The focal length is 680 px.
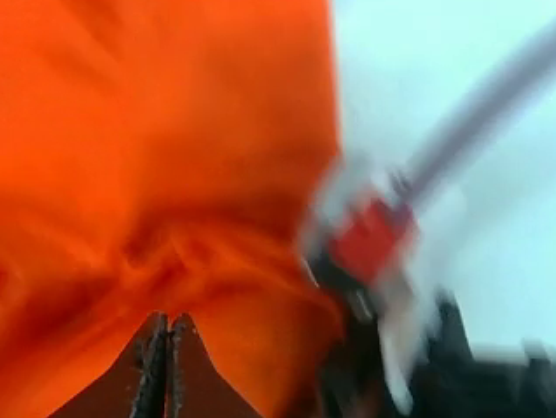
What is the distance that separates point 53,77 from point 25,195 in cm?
4.0

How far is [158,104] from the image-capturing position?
241 millimetres

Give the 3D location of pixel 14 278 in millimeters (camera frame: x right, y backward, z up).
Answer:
(-94, -233, -25)

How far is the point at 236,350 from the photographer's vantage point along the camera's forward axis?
0.965ft

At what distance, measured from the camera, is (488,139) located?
339 mm

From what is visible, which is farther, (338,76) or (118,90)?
(338,76)

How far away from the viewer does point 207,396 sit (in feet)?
0.328

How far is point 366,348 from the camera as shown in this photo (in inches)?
10.08

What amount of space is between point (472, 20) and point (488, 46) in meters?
0.016

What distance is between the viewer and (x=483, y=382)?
247mm

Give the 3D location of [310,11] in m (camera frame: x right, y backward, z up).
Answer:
(0.011, -0.257, 0.072)

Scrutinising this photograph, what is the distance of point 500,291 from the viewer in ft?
1.273

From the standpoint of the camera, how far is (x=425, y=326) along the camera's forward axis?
0.262 m

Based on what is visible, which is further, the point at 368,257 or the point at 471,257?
the point at 471,257

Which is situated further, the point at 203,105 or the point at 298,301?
the point at 298,301

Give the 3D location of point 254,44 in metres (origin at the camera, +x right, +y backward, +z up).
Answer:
(-0.009, -0.249, 0.059)

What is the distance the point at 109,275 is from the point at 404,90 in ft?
0.486

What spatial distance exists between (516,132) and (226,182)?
159 millimetres

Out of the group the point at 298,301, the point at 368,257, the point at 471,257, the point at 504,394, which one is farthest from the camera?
the point at 471,257

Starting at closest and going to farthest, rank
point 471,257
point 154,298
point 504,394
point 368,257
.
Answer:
point 368,257 < point 504,394 < point 154,298 < point 471,257

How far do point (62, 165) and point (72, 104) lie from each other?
21 millimetres

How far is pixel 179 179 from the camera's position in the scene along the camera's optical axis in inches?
10.12

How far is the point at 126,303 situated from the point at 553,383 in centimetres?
15.4
